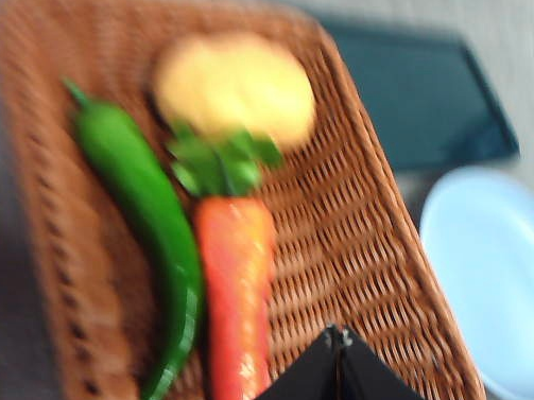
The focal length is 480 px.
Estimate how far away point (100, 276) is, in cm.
22.2
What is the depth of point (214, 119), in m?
0.264
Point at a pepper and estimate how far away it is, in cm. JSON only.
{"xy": [151, 233], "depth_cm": 24.1}
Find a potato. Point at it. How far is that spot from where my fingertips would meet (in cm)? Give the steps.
Where the fingertips would meet: at (337, 342), depth ≈ 13.3 cm
Potato: at (237, 87), depth ≈ 26.3 cm
Ahead = object depth − fingertip depth = 26.3 − 13.3 = 13.0 cm
Right of the fingertips ≈ -5.5 cm
Down from the fingertips ≈ -11.3 cm
Distance = √(ahead² + right² + down²) = √(13.0² + (-5.5)² + (-11.3)²) = 18.1 cm
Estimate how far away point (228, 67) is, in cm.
26.4
